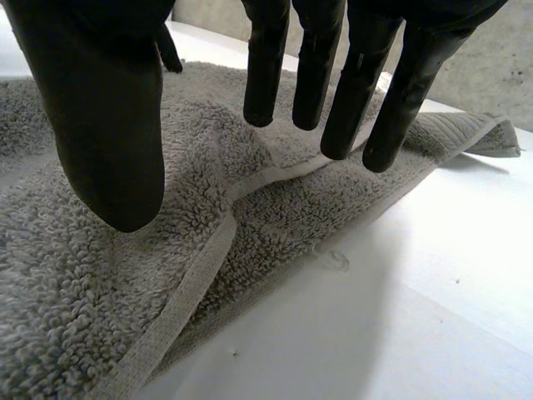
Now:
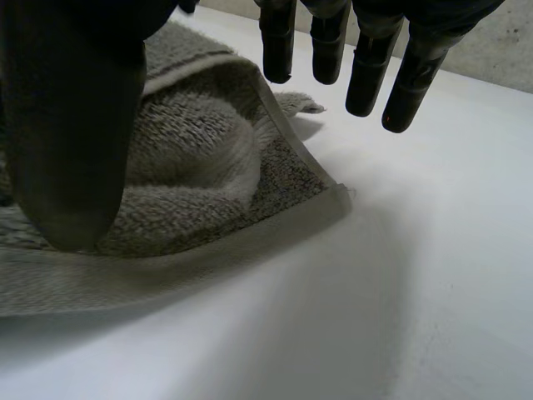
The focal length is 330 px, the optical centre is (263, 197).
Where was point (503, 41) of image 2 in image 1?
[507, 81]
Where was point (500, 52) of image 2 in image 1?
[504, 92]
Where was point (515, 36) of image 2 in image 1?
[519, 78]
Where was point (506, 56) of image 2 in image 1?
[510, 96]
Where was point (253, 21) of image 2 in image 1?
hidden
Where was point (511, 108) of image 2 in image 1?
[522, 147]
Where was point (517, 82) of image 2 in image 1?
[520, 122]
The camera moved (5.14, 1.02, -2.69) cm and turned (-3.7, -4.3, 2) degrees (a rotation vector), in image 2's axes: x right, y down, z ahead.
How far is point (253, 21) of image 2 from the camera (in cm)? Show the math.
Match in image 1: hidden, so can't triangulate
Estimated depth ≈ 74.3 cm
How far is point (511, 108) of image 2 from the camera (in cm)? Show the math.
Match in image 1: (522, 147)
Lens distortion: small
Without the rotation = (522, 147) rotated by (3.7, 4.3, -2) degrees = (566, 111)
Shift in x = 566 - 511 = 55 px
Pixels from centre = 566 - 263 = 303 px
Depth = (focal length * move right - pixels from centre * move ahead) / shift = (330 * 5.14 - 303 * (-2.69)) / 55 = (1696.2 - (-815.07)) / 55 = 2511.27 / 55 = 45.7 cm
